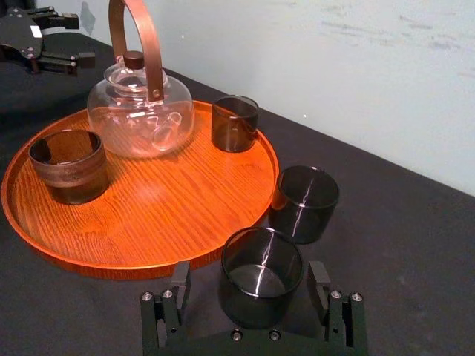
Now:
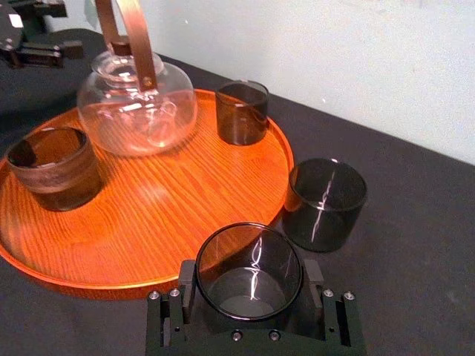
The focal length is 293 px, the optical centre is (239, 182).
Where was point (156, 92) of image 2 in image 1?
[161, 102]
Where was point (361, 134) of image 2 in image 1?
[336, 147]
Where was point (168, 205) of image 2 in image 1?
[169, 201]
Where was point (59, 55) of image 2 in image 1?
[74, 64]
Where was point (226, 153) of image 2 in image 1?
[219, 158]
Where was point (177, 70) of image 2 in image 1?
[178, 83]
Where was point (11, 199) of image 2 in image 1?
[25, 192]
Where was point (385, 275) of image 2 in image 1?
[351, 263]
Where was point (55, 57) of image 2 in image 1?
[70, 66]
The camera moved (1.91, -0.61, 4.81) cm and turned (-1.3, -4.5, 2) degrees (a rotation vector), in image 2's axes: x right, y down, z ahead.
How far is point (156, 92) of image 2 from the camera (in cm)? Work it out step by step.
Same point in image 1: (161, 102)
Lens distortion: small
Without the rotation = (161, 102) rotated by (1.3, 4.5, -2) degrees = (182, 99)
Shift in x = 182 - 156 = 26 px
Pixels from centre = 182 - 239 = -57 px
Depth = (focal length * move right - pixels from centre * move ahead) / shift = (293 * 1.91 - (-57) * 4.81) / 26 = (559.63 - (-274.17)) / 26 = 833.8 / 26 = 32.1 cm
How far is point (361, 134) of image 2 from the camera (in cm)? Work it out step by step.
Same point in image 1: (336, 147)
Lens distortion: small
Without the rotation = (336, 147) rotated by (1.3, 4.5, -2) degrees = (361, 135)
Shift in y = 135 - 134 = 1 px, too small to triangulate
Estimated depth ≈ 39.8 cm
